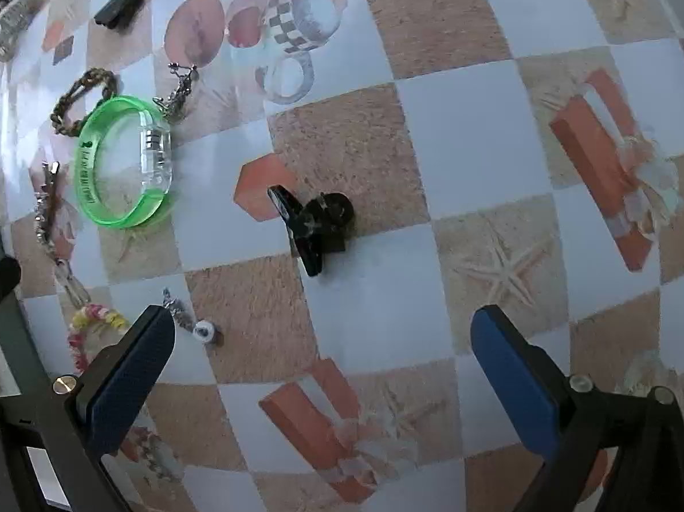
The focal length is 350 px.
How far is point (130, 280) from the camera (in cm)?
18.5
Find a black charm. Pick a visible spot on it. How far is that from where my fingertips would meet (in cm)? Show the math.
Where the fingertips would meet: pixel (324, 305), depth ≈ 12.9 cm
Black charm: pixel (316, 225), depth ≈ 14.6 cm
Ahead = object depth - fingertip depth = 14.6 - 12.9 = 1.7 cm
Right of the fingertips ≈ -0.3 cm
Down from the fingertips ≈ -3.0 cm
Straight-line distance = sqrt(ahead^2 + right^2 + down^2) = sqrt(1.7^2 + (-0.3)^2 + (-3.0)^2) = 3.5 cm
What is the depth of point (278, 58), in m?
0.166
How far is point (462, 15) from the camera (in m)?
0.146
